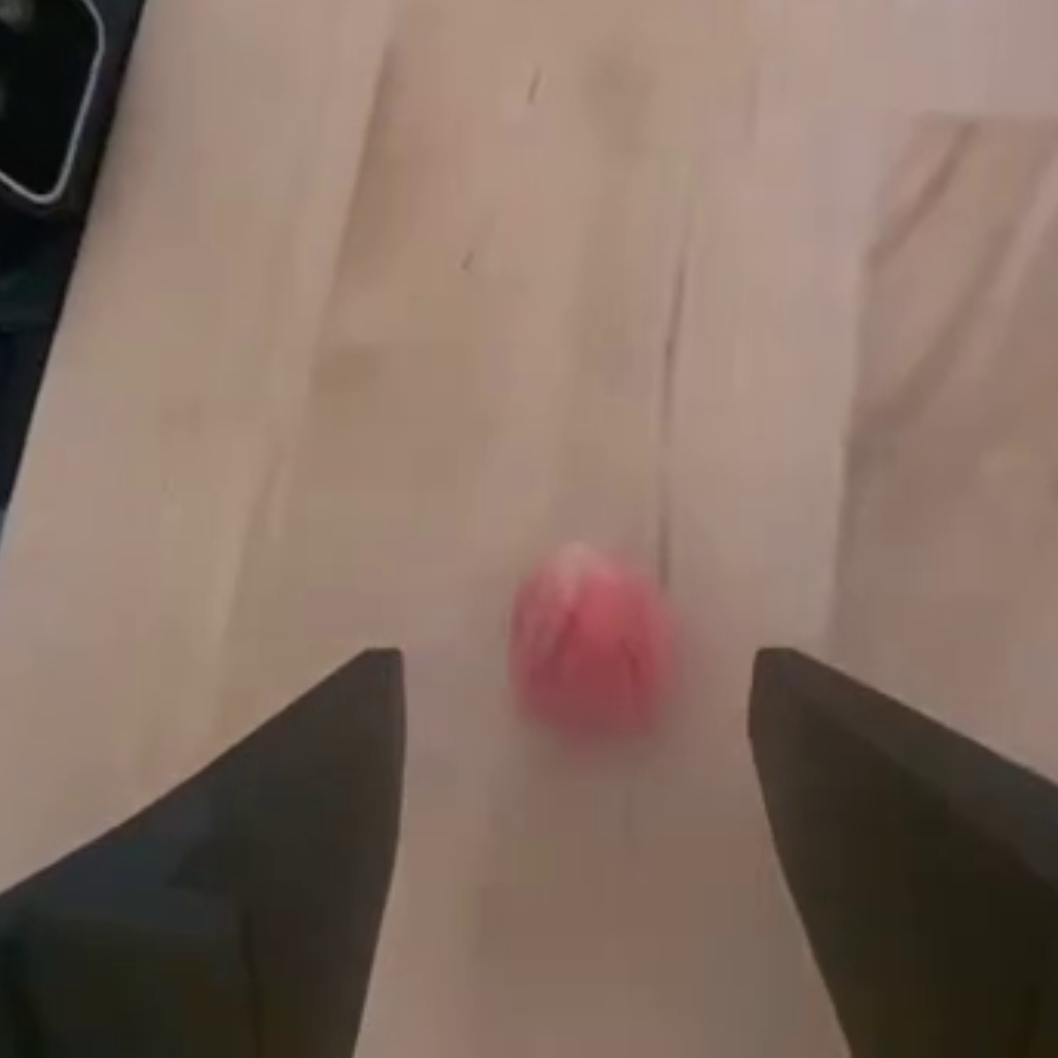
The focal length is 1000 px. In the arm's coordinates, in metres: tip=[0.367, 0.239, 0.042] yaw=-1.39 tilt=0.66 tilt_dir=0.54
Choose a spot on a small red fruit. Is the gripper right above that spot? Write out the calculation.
Small red fruit: at (590, 615)
Spot straight below the gripper: (644, 703)
Offset right in the image ≈ -0.006 m
Offset up in the image ≈ 0.012 m
Image right, in the arm's axes = (cos(yaw), sin(yaw)) = (cos(-1.39), sin(-1.39)) = (0.180, -0.984)
Image up, in the arm's axes = (-sin(yaw), cos(yaw)) = (0.984, 0.180)
Move = offset right × image right + offset up × image up = -0.006 × (0.180, -0.984) + 0.012 × (0.984, 0.180) = (0.011, 0.008) m
Target = tip + move = (0.367, 0.239) + (0.011, 0.008) = (0.378, 0.247) m
Length of the move = √(0.011² + 0.008²) = 0.014 m
Lined up (within 0.02 m)? 0.014 < 0.02, so yes
